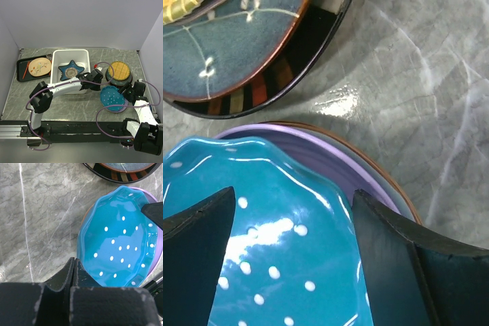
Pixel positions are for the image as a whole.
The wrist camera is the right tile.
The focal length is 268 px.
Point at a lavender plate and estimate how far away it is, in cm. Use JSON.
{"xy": [351, 170], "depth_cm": 14.9}
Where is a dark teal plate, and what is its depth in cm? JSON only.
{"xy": [201, 61], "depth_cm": 17.7}
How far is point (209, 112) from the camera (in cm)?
18.7
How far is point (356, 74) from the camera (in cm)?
16.7
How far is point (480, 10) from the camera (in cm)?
13.1
